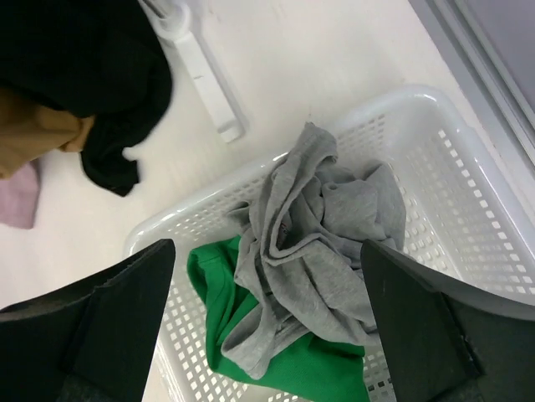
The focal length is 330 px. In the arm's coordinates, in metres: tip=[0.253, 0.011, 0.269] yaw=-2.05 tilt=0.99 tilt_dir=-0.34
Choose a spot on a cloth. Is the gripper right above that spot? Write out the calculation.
Cloth: pixel (311, 218)
Spot straight below the gripper: (297, 244)
Offset right in the image ≈ 0.010 m
Offset up in the image ≈ 0.021 m
Image right, in the arm's axes = (cos(yaw), sin(yaw)) = (cos(-2.05), sin(-2.05)) = (-0.461, -0.887)
Image up, in the arm's axes = (-sin(yaw), cos(yaw)) = (0.887, -0.461)
Move = offset right · image right + offset up · image up = 0.010 · (-0.461, -0.887) + 0.021 · (0.887, -0.461) = (0.014, -0.019) m
Goal = tip + move = (0.253, 0.011) + (0.014, -0.019) = (0.267, -0.008) m
Distance to move = √(0.014² + (-0.019)²) = 0.024 m
Lined up (within 0.02 m)? 0.024 ≥ 0.02, so no
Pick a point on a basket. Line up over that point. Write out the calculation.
Basket: pixel (471, 230)
Spot straight below the gripper: (297, 244)
Offset right in the image ≈ 0.160 m
Offset up in the image ≈ 0.011 m
Image right, in the arm's axes = (cos(yaw), sin(yaw)) = (cos(-2.05), sin(-2.05)) = (-0.461, -0.887)
Image up, in the arm's axes = (-sin(yaw), cos(yaw)) = (0.887, -0.461)
Move = offset right · image right + offset up · image up = 0.160 · (-0.461, -0.887) + 0.011 · (0.887, -0.461) = (-0.064, -0.147) m
Goal = tip + move = (0.253, 0.011) + (-0.064, -0.147) = (0.189, -0.136) m
Distance to move = √((-0.064)² + (-0.147)²) = 0.160 m
Lined up to begin with (within 0.02 m)? 0.160 ≥ 0.02, so no
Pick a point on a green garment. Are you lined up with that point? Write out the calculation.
Green garment: pixel (318, 370)
Spot straight below the gripper: (297, 244)
Offset right in the image ≈ 0.011 m
Offset up in the image ≈ -0.115 m
Image right, in the arm's axes = (cos(yaw), sin(yaw)) = (cos(-2.05), sin(-2.05)) = (-0.461, -0.887)
Image up, in the arm's axes = (-sin(yaw), cos(yaw)) = (0.887, -0.461)
Move = offset right · image right + offset up · image up = 0.011 · (-0.461, -0.887) + (-0.115) · (0.887, -0.461) = (-0.107, 0.043) m
Goal = tip + move = (0.253, 0.011) + (-0.107, 0.043) = (0.146, 0.054) m
Distance to move = √((-0.107)² + 0.043²) = 0.115 m
Lined up (within 0.02 m)? 0.115 ≥ 0.02, so no
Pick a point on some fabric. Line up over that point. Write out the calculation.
Fabric: pixel (86, 58)
Spot straight below the gripper: (297, 244)
Offset right in the image ≈ -0.242 m
Offset up in the image ≈ 0.209 m
Image right, in the arm's axes = (cos(yaw), sin(yaw)) = (cos(-2.05), sin(-2.05)) = (-0.461, -0.887)
Image up, in the arm's axes = (-sin(yaw), cos(yaw)) = (0.887, -0.461)
Move = offset right · image right + offset up · image up = -0.242 · (-0.461, -0.887) + 0.209 · (0.887, -0.461) = (0.297, 0.118) m
Goal = tip + move = (0.253, 0.011) + (0.297, 0.118) = (0.550, 0.129) m
Distance to move = √(0.297² + 0.118²) = 0.320 m
Lined up to begin with (within 0.02 m)? 0.320 ≥ 0.02, so no
